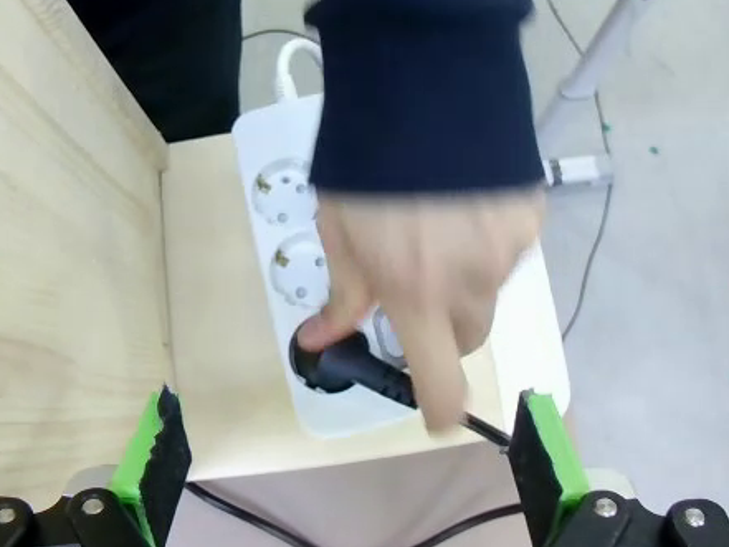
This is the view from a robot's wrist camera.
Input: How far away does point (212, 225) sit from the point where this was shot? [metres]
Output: 0.332m
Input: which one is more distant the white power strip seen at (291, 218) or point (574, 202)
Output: Point (574, 202)
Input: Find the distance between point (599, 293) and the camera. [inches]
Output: 51.3in
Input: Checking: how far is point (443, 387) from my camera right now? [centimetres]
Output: 20.7cm
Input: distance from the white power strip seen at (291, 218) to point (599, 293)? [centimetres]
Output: 116.1cm
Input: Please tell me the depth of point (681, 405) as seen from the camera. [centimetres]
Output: 125.4cm
